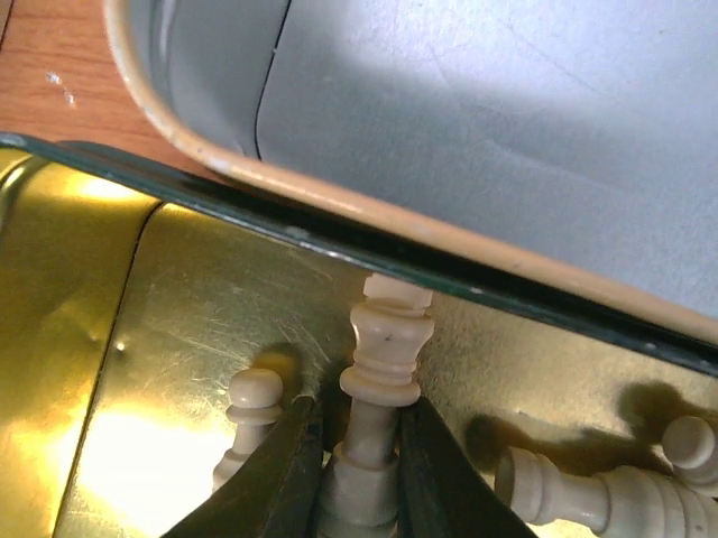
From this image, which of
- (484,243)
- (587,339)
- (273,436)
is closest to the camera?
(484,243)

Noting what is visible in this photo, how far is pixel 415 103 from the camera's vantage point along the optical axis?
97mm

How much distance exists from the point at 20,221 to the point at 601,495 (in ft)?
0.37

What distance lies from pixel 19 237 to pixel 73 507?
76 millimetres

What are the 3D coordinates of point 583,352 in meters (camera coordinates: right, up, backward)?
(0.049, -0.019, -0.095)

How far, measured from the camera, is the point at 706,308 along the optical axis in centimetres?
9.5

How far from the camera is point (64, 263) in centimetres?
7.7

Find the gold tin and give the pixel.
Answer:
(146, 336)

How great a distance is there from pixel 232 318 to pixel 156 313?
0.02 meters

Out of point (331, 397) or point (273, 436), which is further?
point (331, 397)

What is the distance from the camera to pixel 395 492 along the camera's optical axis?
8.0 cm

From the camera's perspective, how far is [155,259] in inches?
3.96

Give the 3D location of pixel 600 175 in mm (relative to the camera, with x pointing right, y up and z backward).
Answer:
(53, 20, -95)

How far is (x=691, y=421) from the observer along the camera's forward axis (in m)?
0.09

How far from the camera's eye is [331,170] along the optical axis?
99mm

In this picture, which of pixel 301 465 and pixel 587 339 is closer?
pixel 301 465

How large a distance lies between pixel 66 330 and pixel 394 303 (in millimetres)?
64

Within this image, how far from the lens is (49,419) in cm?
9.2
